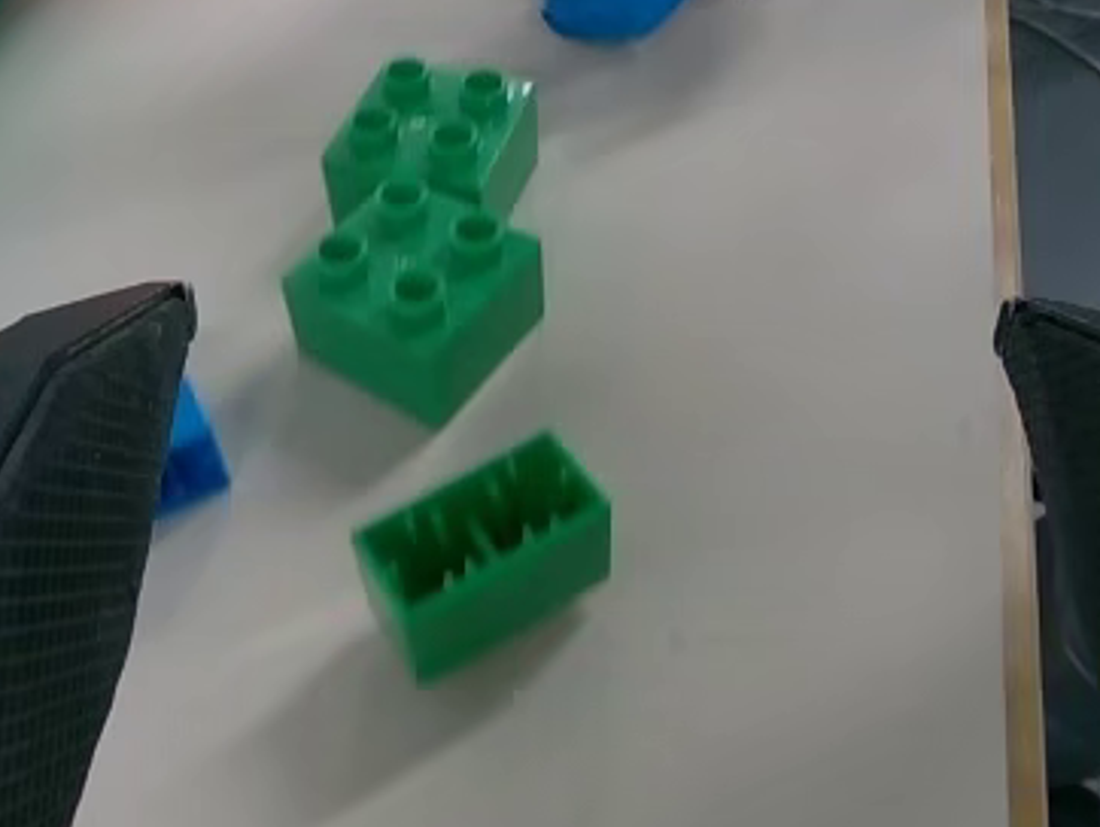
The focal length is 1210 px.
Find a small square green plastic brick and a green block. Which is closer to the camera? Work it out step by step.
Small square green plastic brick: pixel (484, 557), depth ~ 16.3 cm
Green block: pixel (414, 296), depth ~ 19.6 cm
Compare the depths: 16.3 < 19.6
Closer to the camera: small square green plastic brick
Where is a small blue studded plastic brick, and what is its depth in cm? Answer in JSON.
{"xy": [192, 472], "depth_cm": 18.9}
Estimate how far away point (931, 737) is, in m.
0.15
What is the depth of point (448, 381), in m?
0.20
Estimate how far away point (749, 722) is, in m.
0.16
